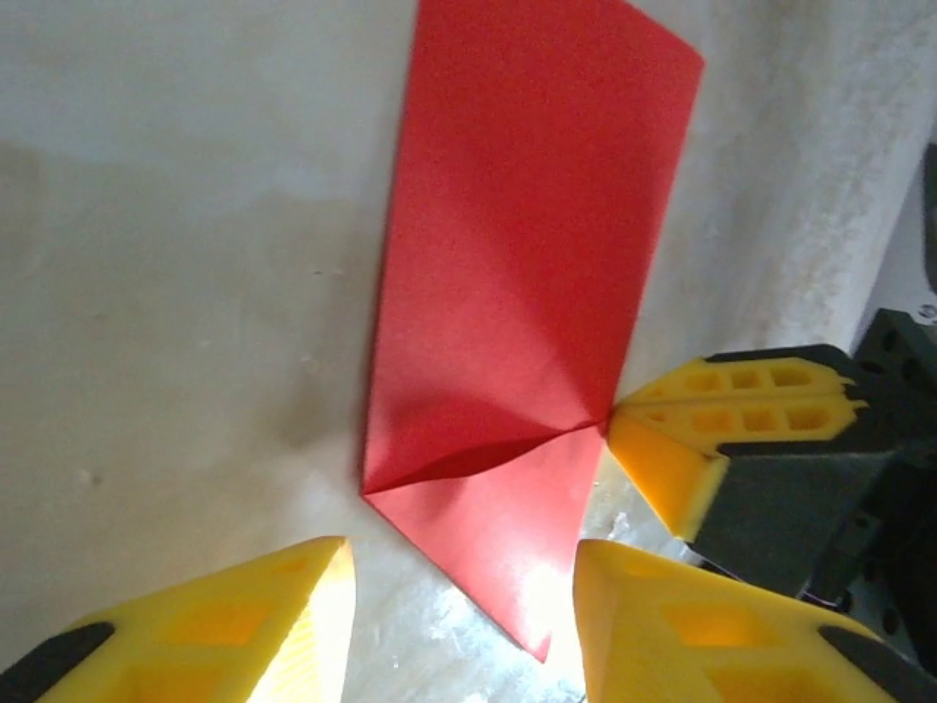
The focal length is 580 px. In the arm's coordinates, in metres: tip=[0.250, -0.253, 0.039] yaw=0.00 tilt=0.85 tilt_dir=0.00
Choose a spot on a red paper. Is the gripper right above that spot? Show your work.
Red paper: pixel (548, 106)
Spot straight below the gripper: (366, 499)
Offset right in the image ≈ 0.048 m
Offset up in the image ≈ 0.066 m
Image right, in the arm's axes = (cos(yaw), sin(yaw)) = (cos(0.00), sin(0.00)) = (1.000, 0.000)
Image up, in the arm's axes = (-sin(yaw), cos(yaw)) = (0.000, 1.000)
Move = offset right · image right + offset up · image up = 0.048 · (1.000, 0.000) + 0.066 · (0.000, 1.000) = (0.048, 0.066) m
Goal = tip + move = (0.250, -0.253) + (0.048, 0.066) = (0.298, -0.187) m
Distance to move = √(0.048² + 0.066²) = 0.082 m
Lined up (within 0.02 m)? 0.082 ≥ 0.02, so no
